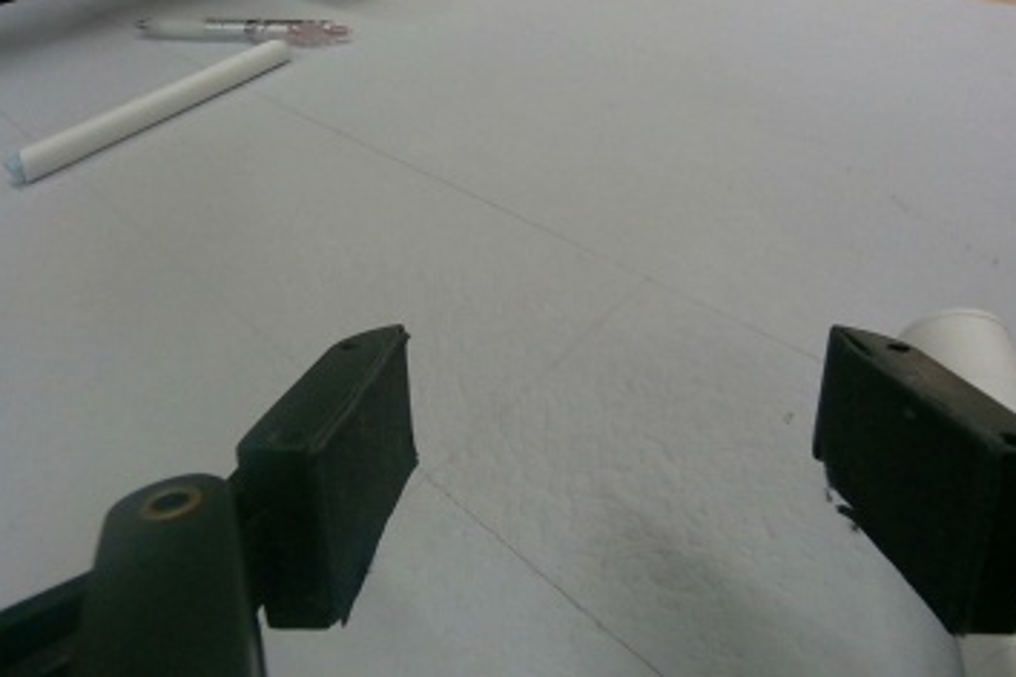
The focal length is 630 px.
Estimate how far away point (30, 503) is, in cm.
15.5
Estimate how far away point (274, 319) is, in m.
0.196
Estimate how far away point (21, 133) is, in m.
0.301
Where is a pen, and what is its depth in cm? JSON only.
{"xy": [302, 32], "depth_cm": 36.1}
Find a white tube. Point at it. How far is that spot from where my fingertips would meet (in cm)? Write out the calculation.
Where the fingertips would meet: at (608, 368), depth ≈ 11.2 cm
White tube: at (70, 144), depth ≈ 27.3 cm
Ahead = object depth − fingertip depth = 27.3 − 11.2 = 16.1 cm
Right of the fingertips ≈ -22.4 cm
Down from the fingertips ≈ -8.9 cm
Total distance = √(ahead² + right² + down²) = √(16.1² + (-22.4)² + (-8.9)²) = 29.0 cm
